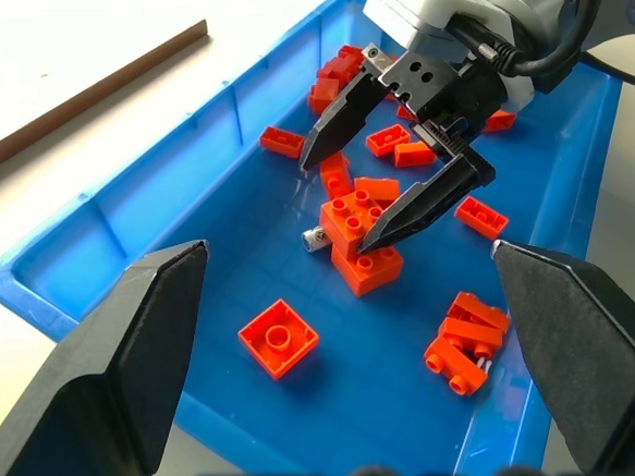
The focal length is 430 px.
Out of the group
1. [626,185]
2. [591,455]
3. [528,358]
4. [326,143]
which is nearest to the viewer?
[591,455]

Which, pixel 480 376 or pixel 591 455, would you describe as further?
pixel 480 376

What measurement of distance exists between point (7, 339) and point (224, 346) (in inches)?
4.27

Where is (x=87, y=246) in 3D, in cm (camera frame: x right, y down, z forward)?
(-11.9, 0.5, 22.3)

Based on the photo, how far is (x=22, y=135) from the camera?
0.31m

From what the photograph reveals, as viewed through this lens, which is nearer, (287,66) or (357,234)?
(357,234)

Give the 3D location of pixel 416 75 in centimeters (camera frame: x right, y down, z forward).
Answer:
(5.2, -8.6, 22.6)

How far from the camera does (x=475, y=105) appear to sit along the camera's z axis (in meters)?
0.22

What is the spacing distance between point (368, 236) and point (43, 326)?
0.515ft

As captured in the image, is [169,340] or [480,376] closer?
[169,340]

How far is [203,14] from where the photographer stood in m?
0.46

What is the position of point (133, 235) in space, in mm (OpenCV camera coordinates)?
(-107, -1, 250)

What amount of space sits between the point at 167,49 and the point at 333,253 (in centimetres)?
27.7

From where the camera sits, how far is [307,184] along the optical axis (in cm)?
30.2

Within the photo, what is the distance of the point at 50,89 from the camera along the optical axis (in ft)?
1.15

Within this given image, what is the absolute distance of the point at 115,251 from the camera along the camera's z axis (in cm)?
24.2

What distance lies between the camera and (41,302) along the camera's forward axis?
180 millimetres

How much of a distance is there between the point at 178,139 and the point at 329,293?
0.13 metres

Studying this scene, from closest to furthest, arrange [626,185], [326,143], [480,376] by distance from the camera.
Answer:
[480,376], [326,143], [626,185]

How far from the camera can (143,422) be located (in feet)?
0.22

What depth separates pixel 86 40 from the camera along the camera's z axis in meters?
0.40

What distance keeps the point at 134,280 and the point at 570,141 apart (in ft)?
1.16

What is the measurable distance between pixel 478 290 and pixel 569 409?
186mm
